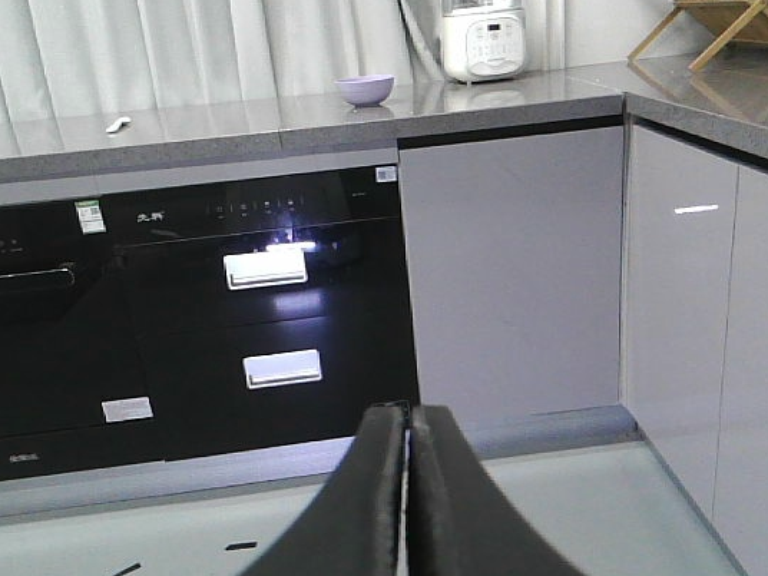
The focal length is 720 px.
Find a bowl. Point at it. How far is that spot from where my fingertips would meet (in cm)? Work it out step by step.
Where the fingertips would meet: at (410, 460), depth ≈ 12.0 cm
Bowl: at (367, 89), depth ≈ 156.3 cm
Ahead = object depth - fingertip depth = 156.3 - 12.0 = 144.3 cm
Right of the fingertips ≈ -9.2 cm
Down from the fingertips ≈ -44.7 cm
Straight-line distance = √(ahead² + right² + down²) = √(144.3² + (-9.2)² + (-44.7)²) = 151.3 cm
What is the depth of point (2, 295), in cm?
146.6
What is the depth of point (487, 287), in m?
1.559
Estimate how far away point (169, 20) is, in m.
1.910
